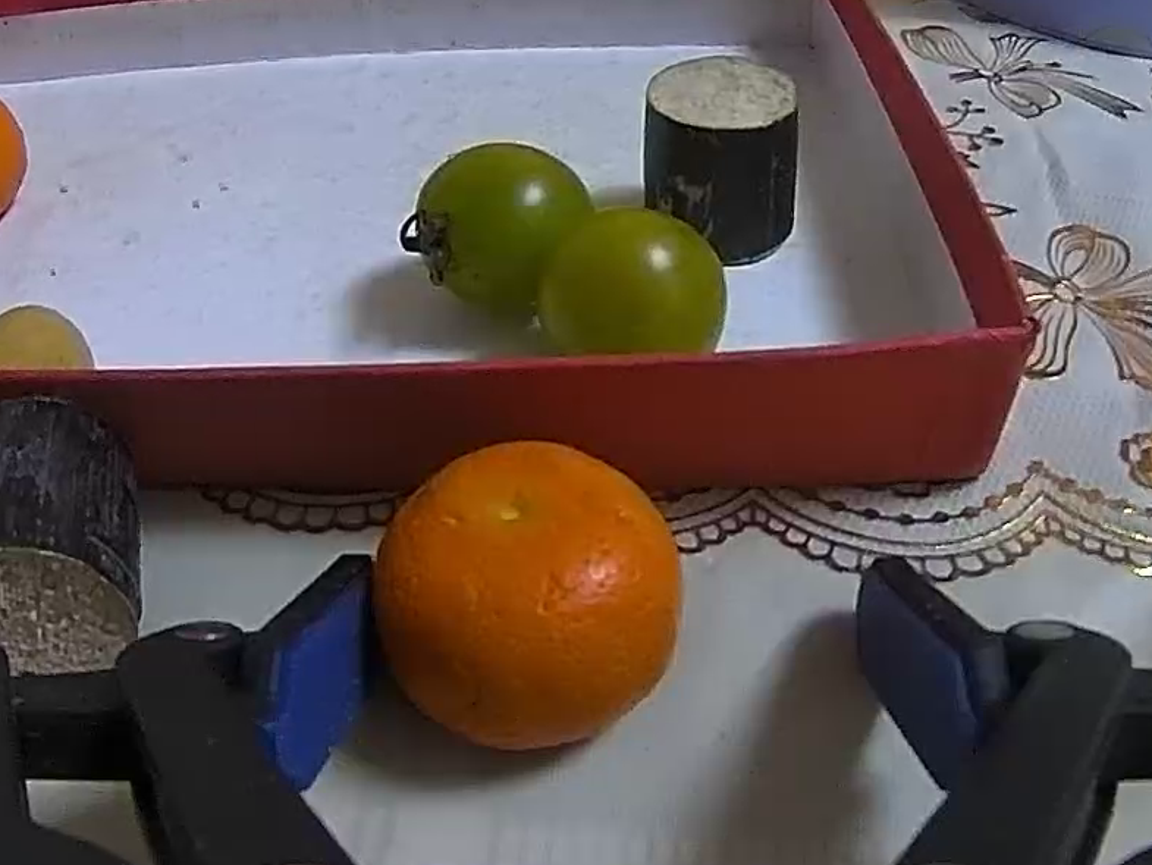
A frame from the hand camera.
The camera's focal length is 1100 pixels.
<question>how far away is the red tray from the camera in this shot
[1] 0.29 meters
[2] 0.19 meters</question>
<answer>[1]</answer>
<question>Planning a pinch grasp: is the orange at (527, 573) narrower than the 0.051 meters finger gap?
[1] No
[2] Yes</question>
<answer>[2]</answer>
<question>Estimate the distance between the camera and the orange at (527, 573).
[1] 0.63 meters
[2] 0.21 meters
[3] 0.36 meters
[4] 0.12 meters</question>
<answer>[4]</answer>
